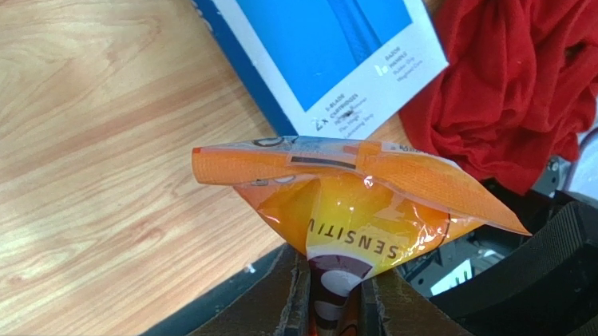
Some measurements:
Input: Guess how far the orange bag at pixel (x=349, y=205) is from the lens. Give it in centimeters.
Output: 10.8cm
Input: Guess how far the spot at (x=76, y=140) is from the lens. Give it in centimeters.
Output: 27.7cm
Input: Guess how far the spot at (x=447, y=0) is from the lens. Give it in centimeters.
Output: 35.7cm
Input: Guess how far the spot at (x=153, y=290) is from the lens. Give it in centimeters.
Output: 32.6cm
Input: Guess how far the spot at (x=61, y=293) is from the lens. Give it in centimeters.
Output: 29.7cm
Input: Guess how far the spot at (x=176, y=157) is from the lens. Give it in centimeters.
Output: 30.7cm
